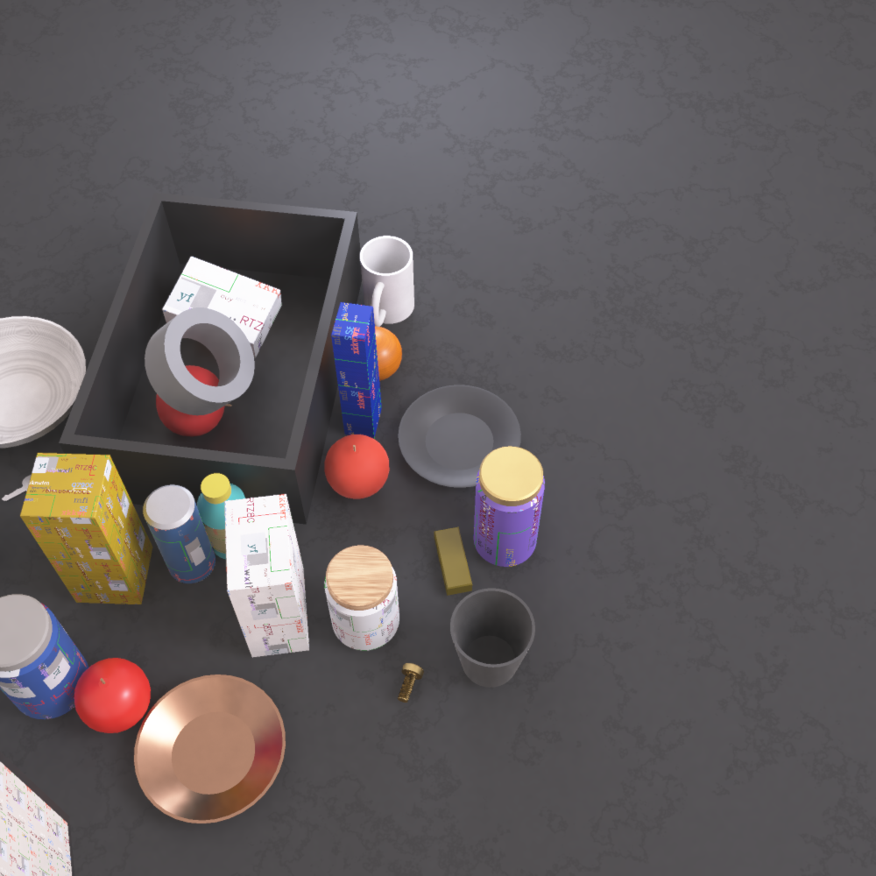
So how far away from us is the can at <180, 533> in this picture? I need it in centimeters. Digits only.
=> 115.6
Estimate the true distance between the box at <265, 575> and the cup at <491, 635>. I need it in centimeters. Digits only.
=> 27.5
distance the can at <180, 533> and the surface at <250, 337>
I need it in centimeters. Digits only.
=> 28.0
The cup at <491, 635> — depth? I need it in centimeters. Digits only.
=> 121.2
So how much further back is the surface at <250, 337> than the box at <265, 575>, then? I need it in centimeters. Digits only.
=> 25.3
